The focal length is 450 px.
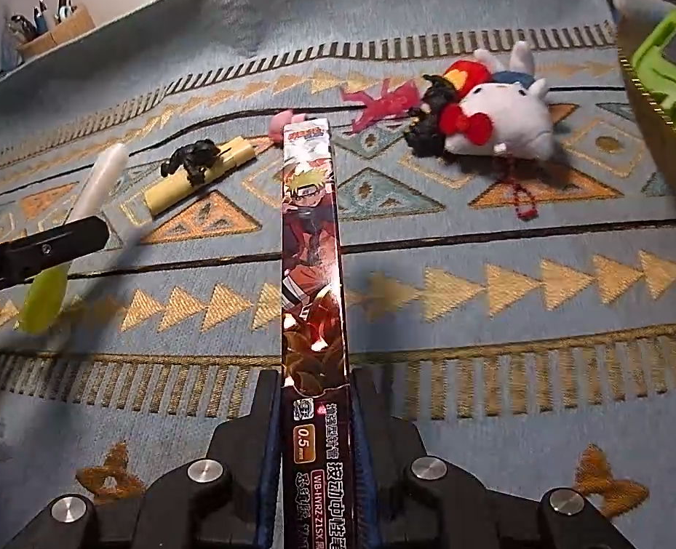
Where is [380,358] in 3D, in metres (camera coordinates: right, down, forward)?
(0.018, 0.035, 0.182)

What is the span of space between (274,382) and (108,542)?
58mm

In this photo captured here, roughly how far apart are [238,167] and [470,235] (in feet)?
0.525

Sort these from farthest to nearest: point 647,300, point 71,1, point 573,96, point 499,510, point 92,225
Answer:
point 71,1, point 573,96, point 92,225, point 647,300, point 499,510

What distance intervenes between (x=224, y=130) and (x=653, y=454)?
31.9cm

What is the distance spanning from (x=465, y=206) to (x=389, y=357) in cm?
9.1

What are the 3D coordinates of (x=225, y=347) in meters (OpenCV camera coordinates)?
(-0.052, 0.034, 0.202)

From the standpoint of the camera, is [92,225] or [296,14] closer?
[92,225]

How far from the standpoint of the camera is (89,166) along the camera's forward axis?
352 millimetres

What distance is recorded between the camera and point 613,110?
24.3 centimetres

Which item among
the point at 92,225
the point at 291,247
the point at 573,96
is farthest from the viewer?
the point at 573,96

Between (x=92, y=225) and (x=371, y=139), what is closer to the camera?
(x=92, y=225)

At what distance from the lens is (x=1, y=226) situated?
340mm

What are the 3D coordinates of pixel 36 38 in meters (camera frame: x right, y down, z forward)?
(-0.309, -0.247, 0.341)

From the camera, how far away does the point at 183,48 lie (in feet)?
1.181

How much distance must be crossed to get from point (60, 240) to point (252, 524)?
18.0cm

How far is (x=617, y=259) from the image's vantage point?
181mm

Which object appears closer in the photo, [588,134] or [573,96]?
[588,134]

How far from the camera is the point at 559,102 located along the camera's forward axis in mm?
258

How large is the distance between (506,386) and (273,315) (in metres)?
0.108

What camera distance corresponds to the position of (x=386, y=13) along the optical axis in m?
0.331

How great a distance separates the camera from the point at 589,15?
0.293 meters

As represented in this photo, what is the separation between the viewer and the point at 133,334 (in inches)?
8.67
